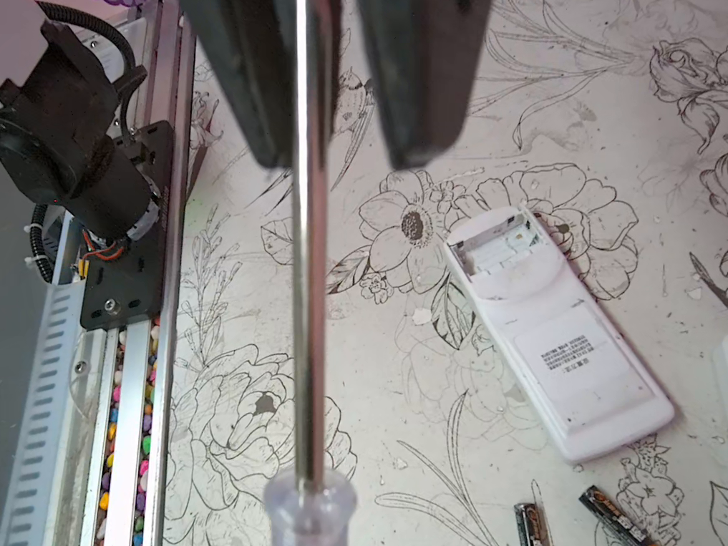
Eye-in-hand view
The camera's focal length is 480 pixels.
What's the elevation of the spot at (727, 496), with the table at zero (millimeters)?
0 mm.
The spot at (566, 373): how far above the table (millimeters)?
17 mm.
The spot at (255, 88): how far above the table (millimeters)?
240 mm.
